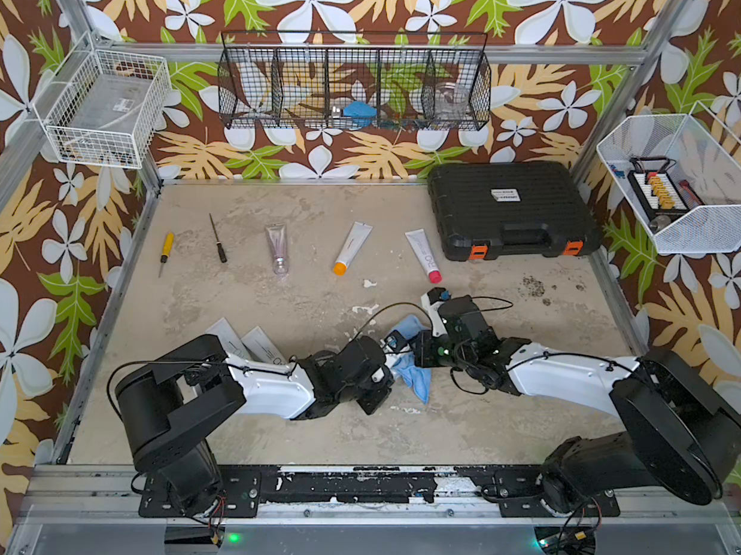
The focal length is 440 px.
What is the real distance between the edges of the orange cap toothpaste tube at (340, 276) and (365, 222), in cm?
16.8
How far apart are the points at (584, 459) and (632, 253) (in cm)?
61.0
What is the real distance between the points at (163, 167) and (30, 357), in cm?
61.7
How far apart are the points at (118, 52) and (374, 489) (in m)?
0.995
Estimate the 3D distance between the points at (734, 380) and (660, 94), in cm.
57.9
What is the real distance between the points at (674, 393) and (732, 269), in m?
0.409
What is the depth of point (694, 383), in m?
0.469
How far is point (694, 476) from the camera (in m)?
0.423
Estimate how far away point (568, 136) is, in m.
1.158
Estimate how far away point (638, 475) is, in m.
0.519
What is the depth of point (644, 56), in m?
0.949
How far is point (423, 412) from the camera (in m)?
0.850
